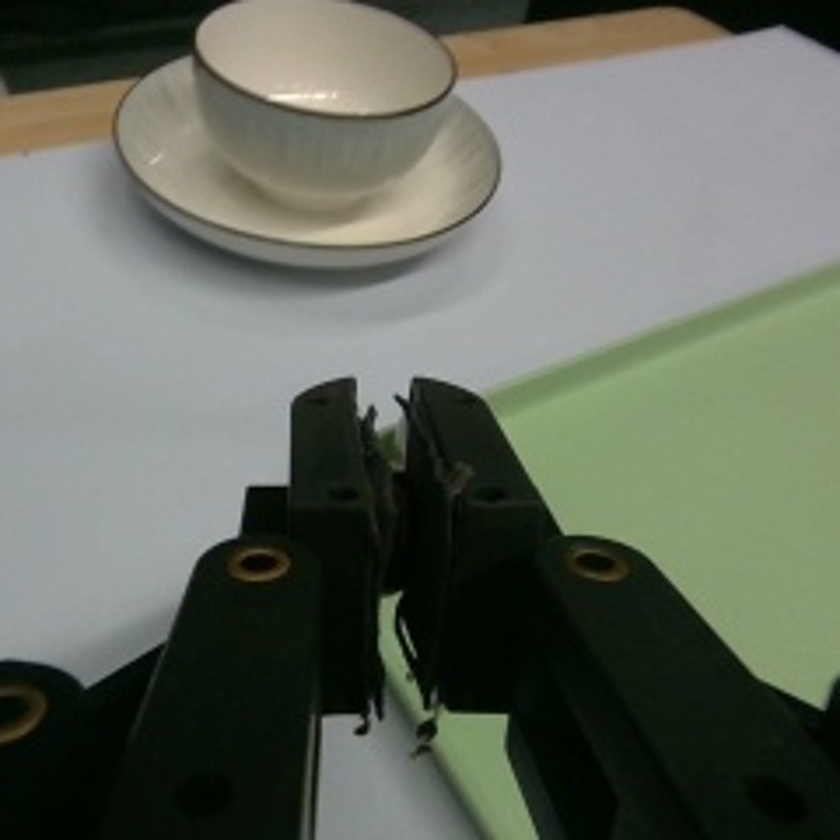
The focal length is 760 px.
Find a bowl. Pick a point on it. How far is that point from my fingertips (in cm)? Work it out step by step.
Where the fingertips would meet: at (380, 463), depth ~ 11.2 cm
Bowl: at (323, 78), depth ~ 36.5 cm
Forward = object depth - fingertip depth = 36.5 - 11.2 = 25.3 cm
Right of the fingertips ~ -0.3 cm
Down from the fingertips ~ -17.1 cm
Distance = sqrt(forward**2 + right**2 + down**2) = sqrt(25.3**2 + (-0.3)**2 + (-17.1)**2) = 30.5 cm
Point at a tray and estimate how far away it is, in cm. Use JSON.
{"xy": [803, 442], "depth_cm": 29.6}
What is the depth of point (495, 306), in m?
0.33
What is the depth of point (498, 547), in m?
0.08
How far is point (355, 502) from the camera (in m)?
0.08
